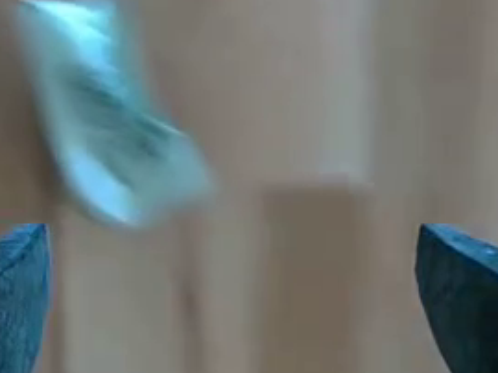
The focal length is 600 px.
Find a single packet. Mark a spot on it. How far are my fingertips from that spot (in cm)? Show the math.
Where the fingertips would meet: at (244, 247), depth ≈ 10.9 cm
Single packet: at (106, 137), depth ≈ 15.7 cm
Forward = object depth - fingertip depth = 15.7 - 10.9 = 4.8 cm
Right of the fingertips ≈ -3.2 cm
Down from the fingertips ≈ -2.0 cm
Total distance = √(forward² + right² + down²) = √(4.8² + (-3.2)² + (-2.0)²) = 6.1 cm
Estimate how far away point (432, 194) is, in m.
0.181
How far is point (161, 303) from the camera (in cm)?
17.0
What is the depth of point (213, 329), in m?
0.174
